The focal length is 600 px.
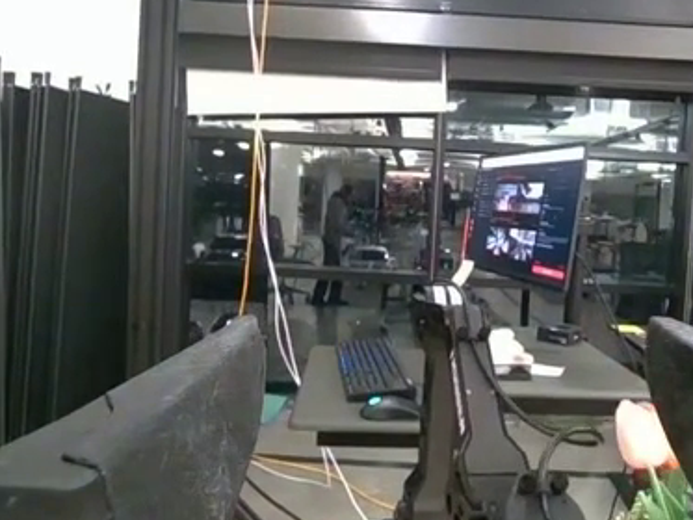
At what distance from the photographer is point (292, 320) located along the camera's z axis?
144.42 inches

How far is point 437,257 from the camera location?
11.353 feet

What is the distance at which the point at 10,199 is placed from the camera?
8.315 ft

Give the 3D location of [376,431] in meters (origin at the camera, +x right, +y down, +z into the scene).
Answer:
(0.061, 0.332, 1.182)

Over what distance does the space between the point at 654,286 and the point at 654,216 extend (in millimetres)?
431

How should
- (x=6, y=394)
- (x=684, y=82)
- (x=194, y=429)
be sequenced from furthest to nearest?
(x=684, y=82) → (x=6, y=394) → (x=194, y=429)

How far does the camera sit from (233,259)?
367.8cm

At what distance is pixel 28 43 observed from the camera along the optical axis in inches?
101.01

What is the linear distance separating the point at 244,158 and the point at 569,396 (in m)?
2.773

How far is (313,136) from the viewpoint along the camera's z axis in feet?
11.656

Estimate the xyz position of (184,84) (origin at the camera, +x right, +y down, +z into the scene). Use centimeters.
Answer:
(-93.3, -102.7, 358.0)

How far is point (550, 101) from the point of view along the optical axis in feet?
11.248

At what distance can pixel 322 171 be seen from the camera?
357.5 cm

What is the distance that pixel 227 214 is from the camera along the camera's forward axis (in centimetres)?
365.3

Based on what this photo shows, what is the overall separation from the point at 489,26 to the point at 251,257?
6.259ft

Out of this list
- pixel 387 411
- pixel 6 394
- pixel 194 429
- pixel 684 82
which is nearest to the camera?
pixel 194 429

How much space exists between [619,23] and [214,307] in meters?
2.884

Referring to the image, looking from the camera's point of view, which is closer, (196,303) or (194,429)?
(194,429)

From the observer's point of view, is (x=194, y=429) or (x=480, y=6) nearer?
(x=194, y=429)

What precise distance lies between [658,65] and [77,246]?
10.537 ft

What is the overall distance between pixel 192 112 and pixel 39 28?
1.063m

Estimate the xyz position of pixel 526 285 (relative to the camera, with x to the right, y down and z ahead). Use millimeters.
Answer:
(412, 57, 1343)

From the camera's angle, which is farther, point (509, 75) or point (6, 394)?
point (509, 75)
